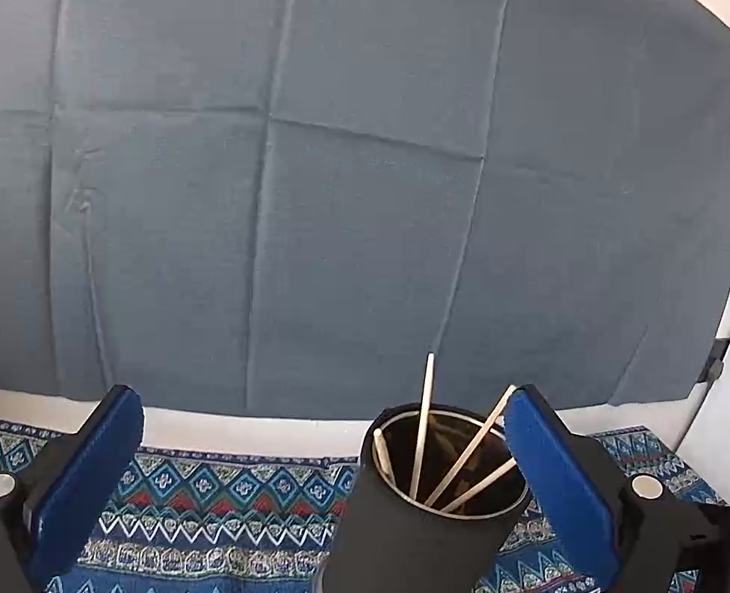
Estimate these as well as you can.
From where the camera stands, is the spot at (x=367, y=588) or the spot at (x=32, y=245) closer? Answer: The spot at (x=367, y=588).
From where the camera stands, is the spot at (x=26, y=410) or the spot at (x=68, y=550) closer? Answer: The spot at (x=68, y=550).
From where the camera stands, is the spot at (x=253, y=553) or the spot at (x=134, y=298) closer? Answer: The spot at (x=253, y=553).
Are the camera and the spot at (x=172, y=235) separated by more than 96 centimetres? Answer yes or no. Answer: No.
